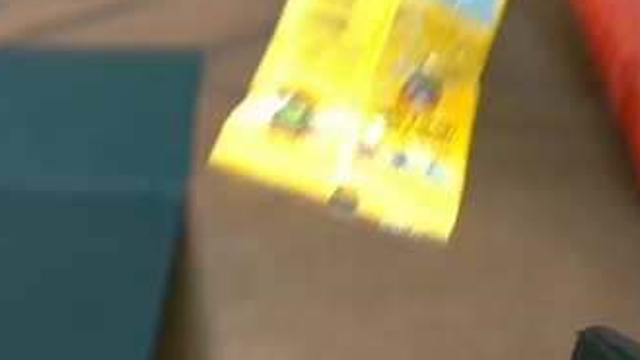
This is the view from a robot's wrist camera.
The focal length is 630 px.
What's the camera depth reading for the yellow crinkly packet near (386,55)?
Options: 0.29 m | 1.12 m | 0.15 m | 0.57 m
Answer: 0.29 m
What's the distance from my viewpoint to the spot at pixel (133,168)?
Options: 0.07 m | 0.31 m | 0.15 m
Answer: 0.31 m
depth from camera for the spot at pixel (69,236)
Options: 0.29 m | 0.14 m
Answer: 0.29 m
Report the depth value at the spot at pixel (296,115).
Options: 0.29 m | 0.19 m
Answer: 0.29 m
